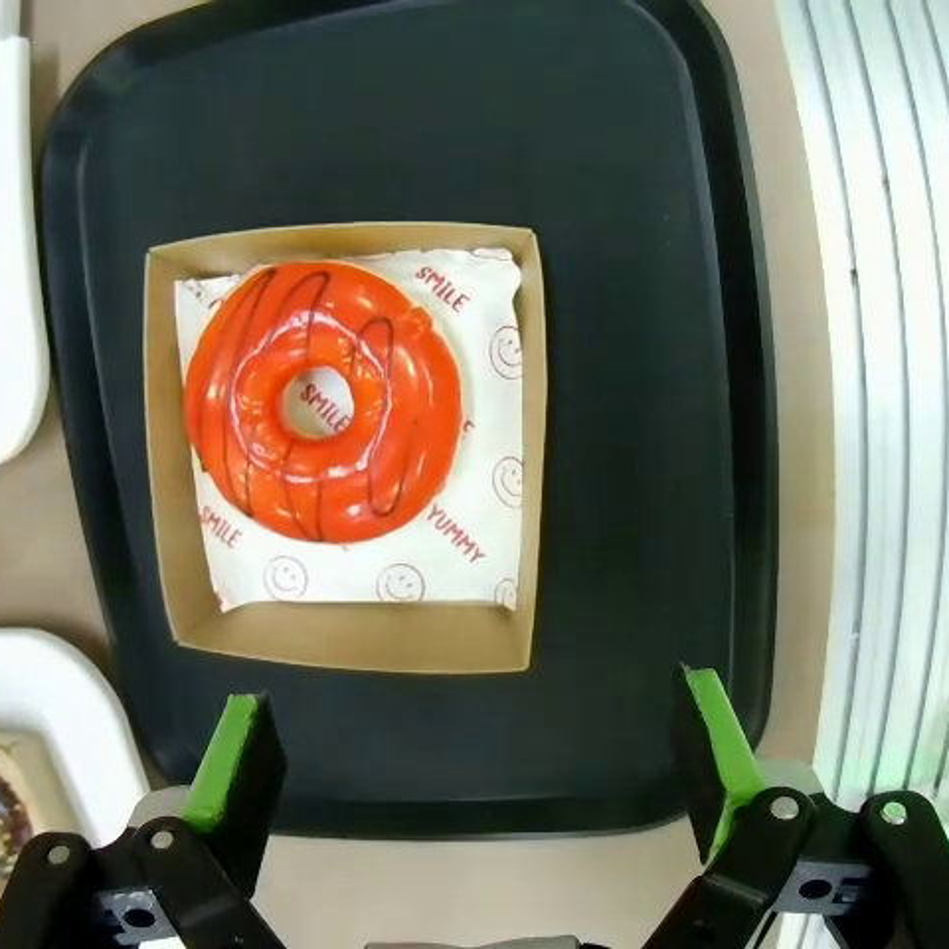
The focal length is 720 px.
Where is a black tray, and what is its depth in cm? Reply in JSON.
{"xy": [578, 119], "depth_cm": 22.7}
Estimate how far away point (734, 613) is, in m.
0.25
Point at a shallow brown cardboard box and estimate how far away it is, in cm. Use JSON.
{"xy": [18, 756], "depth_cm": 30.1}
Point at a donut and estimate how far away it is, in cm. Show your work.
Location: (352, 485)
Endpoints: (200, 340), (451, 465)
Span in pixels = √((451 − 200)² + (465 − 340)²) = 280 px
Actual span ≈ 9.6 cm
Depth = focal length × actual span ÷ span in pixels = 720 × 9.6 ÷ 280 = 24.7 cm
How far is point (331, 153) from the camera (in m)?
0.24
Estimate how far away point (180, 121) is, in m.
0.25
